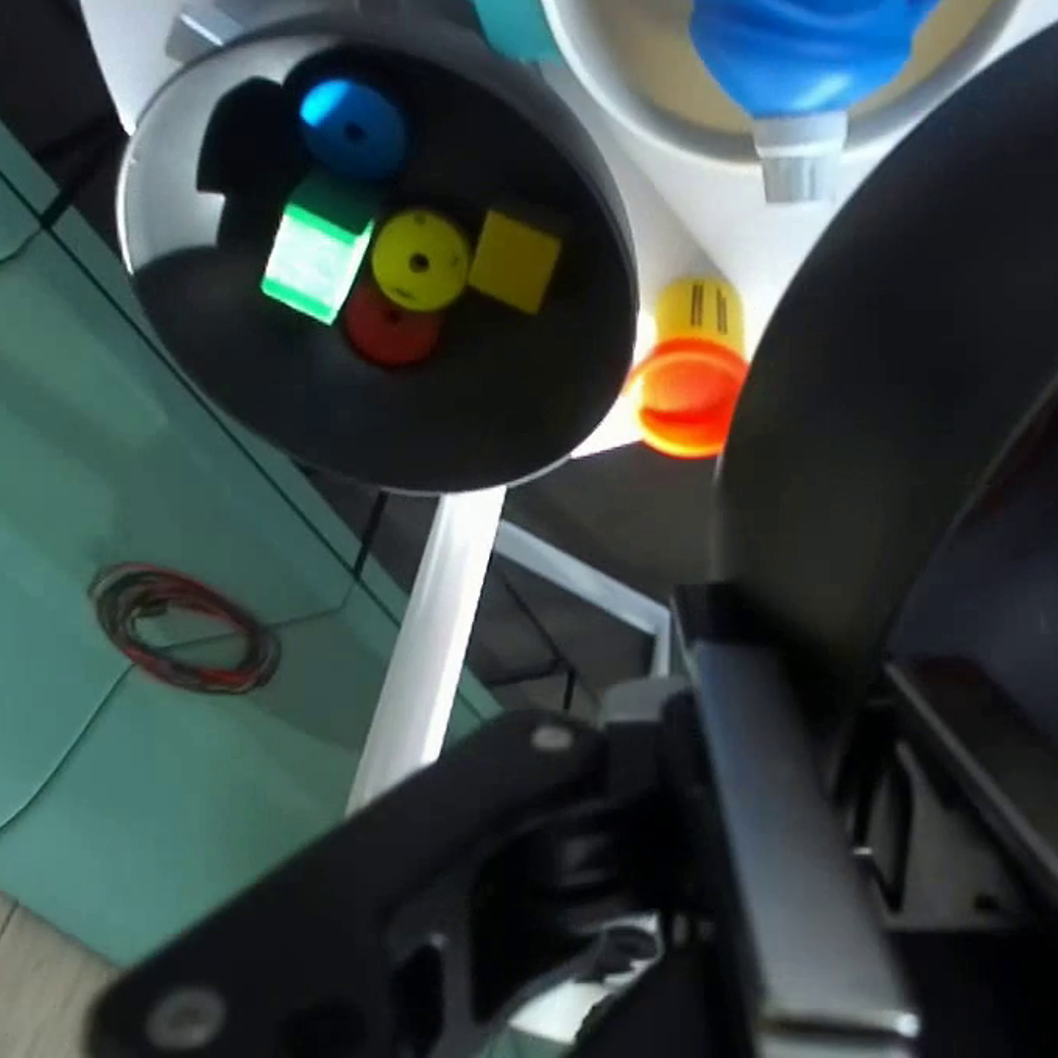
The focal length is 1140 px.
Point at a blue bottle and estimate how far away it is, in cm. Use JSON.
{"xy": [804, 14], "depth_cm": 26.8}
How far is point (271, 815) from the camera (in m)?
2.353
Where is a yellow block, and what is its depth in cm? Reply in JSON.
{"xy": [516, 262], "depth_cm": 40.7}
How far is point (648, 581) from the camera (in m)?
2.429
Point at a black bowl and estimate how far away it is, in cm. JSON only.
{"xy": [929, 327], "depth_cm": 12.2}
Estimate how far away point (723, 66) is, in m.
0.282
